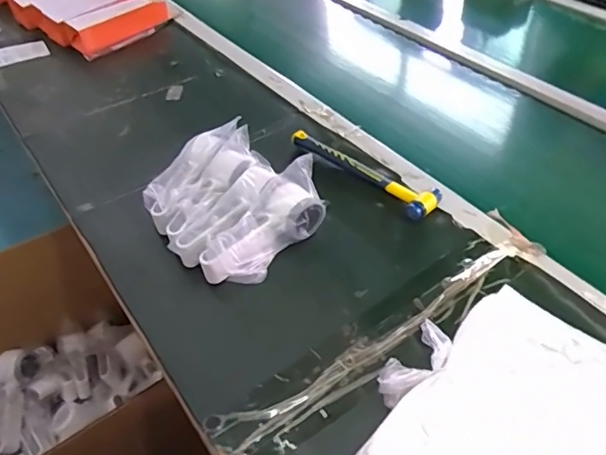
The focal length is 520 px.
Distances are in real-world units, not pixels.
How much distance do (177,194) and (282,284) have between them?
0.176 meters

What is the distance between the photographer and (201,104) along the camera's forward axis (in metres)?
0.914

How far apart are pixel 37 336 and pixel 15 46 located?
599 mm

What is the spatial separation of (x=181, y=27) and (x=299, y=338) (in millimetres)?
831

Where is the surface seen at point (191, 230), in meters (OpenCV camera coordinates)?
(-0.134, 0.004, 0.622)

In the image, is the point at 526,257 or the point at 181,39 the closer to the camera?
the point at 526,257

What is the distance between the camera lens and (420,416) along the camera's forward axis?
0.456 m

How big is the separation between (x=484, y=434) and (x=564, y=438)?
0.065 meters

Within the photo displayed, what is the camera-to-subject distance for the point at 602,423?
0.440 meters

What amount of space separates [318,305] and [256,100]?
454 mm

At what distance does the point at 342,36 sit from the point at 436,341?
1868mm

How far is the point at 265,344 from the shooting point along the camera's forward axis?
56.7 cm

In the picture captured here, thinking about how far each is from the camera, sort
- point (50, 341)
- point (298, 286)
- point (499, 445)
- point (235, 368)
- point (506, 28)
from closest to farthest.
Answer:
point (499, 445) → point (235, 368) → point (298, 286) → point (50, 341) → point (506, 28)

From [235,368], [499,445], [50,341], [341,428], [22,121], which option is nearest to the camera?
[499,445]

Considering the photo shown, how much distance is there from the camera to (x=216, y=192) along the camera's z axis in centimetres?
66.8

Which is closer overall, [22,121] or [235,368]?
[235,368]

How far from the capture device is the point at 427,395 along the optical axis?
46.7cm

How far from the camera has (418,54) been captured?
2200 mm

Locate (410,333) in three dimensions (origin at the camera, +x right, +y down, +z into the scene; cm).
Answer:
(11.5, 11.3, 55.4)

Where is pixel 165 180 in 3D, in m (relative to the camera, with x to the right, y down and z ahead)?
(-0.181, -0.062, 0.680)

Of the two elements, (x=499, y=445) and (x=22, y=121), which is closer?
(x=499, y=445)

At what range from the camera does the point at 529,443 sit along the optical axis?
1.447ft

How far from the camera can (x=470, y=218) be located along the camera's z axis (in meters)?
0.688
